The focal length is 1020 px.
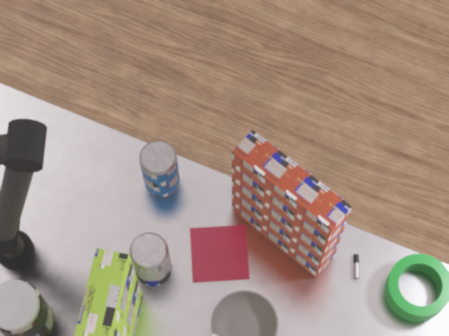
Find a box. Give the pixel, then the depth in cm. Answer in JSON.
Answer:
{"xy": [287, 204], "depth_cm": 160.4}

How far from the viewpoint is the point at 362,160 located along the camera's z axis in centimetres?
271.7

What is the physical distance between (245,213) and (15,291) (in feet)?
1.401

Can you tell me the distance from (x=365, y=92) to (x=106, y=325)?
4.790 ft

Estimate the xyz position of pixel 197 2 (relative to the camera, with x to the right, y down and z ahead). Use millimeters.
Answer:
(-77, -472, 2892)

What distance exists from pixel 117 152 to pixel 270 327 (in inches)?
17.24

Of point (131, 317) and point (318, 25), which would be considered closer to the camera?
point (131, 317)

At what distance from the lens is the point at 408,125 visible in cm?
275.2

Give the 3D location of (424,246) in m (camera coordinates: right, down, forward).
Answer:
(0.519, 0.203, 2.631)

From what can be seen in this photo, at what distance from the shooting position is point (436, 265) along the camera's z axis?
1.776 meters

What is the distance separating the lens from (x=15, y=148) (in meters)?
1.319

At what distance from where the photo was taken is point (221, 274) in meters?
1.819

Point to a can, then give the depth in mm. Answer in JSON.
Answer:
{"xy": [151, 259], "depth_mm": 1706}

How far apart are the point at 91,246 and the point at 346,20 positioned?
51.45 inches

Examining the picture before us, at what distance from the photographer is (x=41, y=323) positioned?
5.533ft

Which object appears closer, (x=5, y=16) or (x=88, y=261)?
(x=88, y=261)

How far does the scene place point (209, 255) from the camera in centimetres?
183.2

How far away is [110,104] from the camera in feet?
9.120

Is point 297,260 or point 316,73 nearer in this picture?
point 297,260
